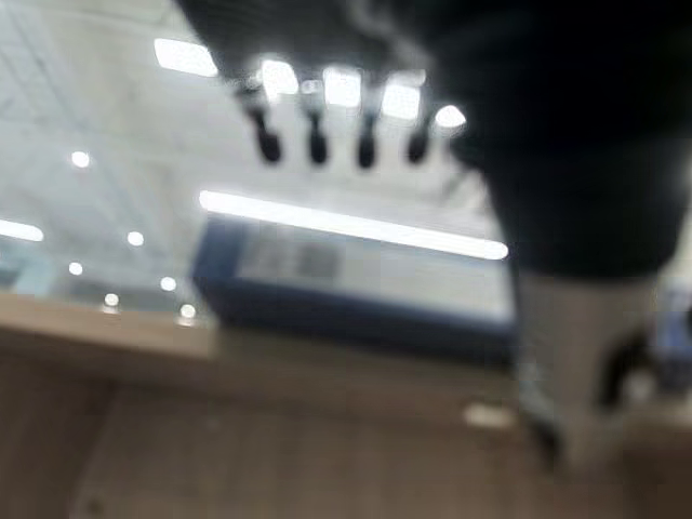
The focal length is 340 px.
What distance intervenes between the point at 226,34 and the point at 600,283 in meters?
0.14

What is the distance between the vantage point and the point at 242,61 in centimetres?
11.5

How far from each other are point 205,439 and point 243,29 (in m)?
0.44

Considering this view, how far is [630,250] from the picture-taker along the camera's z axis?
0.09 m

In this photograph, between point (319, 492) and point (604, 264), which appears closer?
point (604, 264)

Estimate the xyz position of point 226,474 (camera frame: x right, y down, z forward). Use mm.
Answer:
(-151, 233, 404)

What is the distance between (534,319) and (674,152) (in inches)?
2.41

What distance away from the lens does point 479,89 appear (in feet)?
0.26

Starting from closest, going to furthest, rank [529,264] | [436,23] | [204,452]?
[436,23] < [529,264] < [204,452]

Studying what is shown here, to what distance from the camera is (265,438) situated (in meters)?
0.43

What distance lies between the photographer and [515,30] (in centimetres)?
6.8

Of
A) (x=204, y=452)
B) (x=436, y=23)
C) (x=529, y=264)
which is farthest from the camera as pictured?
(x=204, y=452)

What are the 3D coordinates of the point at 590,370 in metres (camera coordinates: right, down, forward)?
(0.087, 0.034, 0.125)

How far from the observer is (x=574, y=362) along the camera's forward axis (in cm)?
12.4

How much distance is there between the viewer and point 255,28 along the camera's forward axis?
10.6 centimetres

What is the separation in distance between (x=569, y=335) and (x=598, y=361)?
0.056 ft

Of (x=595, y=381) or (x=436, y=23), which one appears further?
(x=595, y=381)

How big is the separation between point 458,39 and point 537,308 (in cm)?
8.5

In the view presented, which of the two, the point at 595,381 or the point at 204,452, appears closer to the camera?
the point at 595,381

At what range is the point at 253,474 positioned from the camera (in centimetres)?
40.9

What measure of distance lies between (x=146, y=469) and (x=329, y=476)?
0.21 metres

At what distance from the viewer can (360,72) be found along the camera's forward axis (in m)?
0.12

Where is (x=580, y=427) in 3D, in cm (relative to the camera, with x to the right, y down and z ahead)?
(9.9, 6.5, 14.8)
